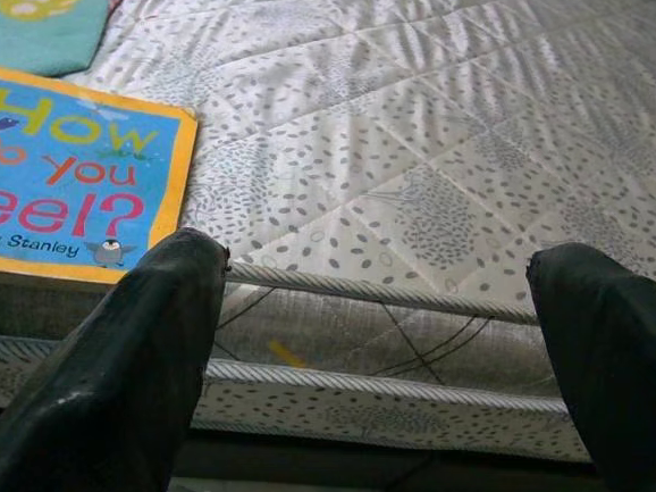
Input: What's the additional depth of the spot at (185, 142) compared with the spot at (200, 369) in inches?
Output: approximately 10.5 in
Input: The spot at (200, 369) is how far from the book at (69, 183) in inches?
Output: approximately 10.7 in
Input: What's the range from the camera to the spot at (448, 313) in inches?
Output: approximately 12.2 in
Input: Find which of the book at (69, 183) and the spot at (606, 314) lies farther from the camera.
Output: the book at (69, 183)
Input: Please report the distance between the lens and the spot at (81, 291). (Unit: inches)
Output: approximately 11.1 in
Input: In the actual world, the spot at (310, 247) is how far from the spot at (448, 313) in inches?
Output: approximately 4.1 in
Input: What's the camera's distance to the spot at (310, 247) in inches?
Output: approximately 12.5 in
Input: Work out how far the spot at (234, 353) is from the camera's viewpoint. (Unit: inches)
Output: approximately 12.3 in
